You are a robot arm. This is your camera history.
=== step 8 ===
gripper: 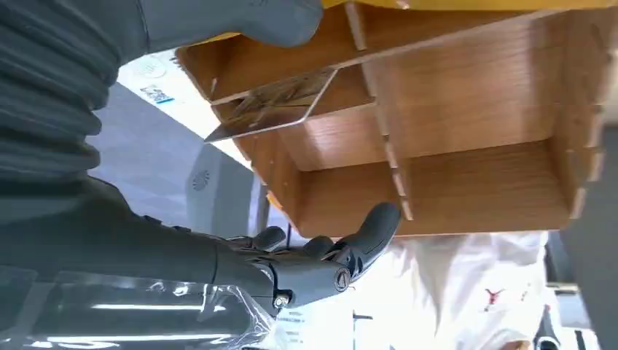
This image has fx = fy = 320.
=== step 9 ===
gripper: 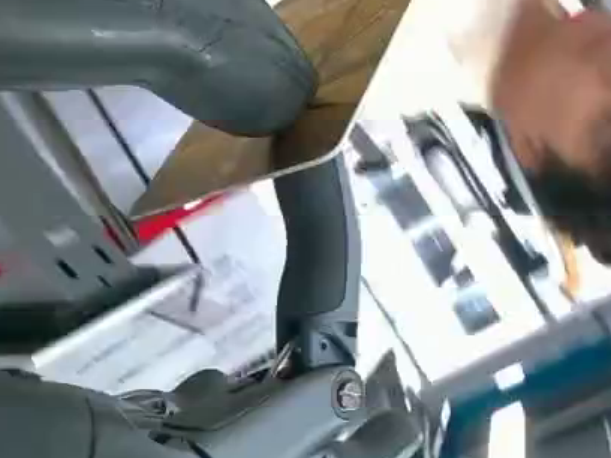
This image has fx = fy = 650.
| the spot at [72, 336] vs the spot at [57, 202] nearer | The spot at [72, 336] |
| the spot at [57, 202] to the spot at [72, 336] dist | 31 centimetres |
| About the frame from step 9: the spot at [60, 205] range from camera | 117 centimetres |
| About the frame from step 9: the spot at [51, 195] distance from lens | 116 centimetres |
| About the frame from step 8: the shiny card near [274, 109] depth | 14 centimetres |
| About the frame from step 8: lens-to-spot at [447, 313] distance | 57 centimetres |
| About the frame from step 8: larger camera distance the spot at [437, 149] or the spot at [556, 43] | The spot at [437, 149] |
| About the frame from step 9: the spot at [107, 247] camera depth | 119 centimetres |
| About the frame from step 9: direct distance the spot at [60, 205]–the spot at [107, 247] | 11 centimetres |
